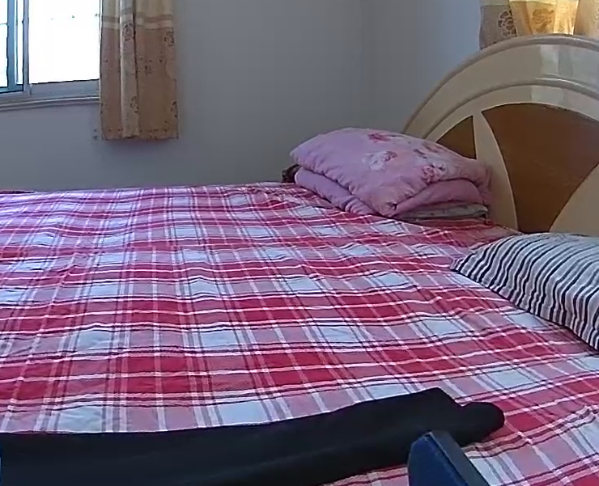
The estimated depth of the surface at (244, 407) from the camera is 48.8 cm.
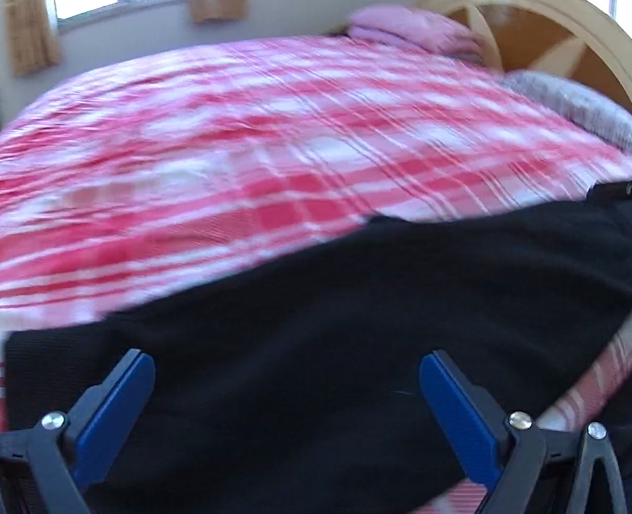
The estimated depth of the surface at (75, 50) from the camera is 133.0 cm.
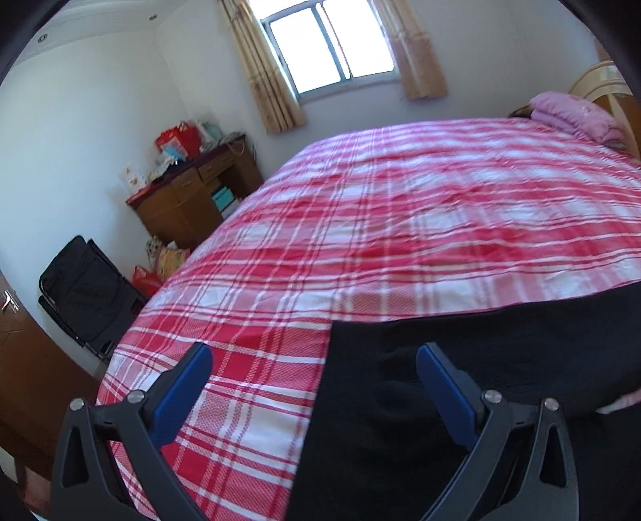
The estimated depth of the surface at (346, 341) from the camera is 22.8 cm.
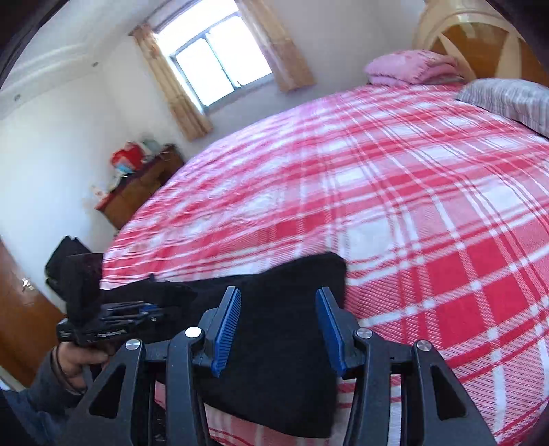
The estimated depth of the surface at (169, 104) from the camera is 192.0 cm.
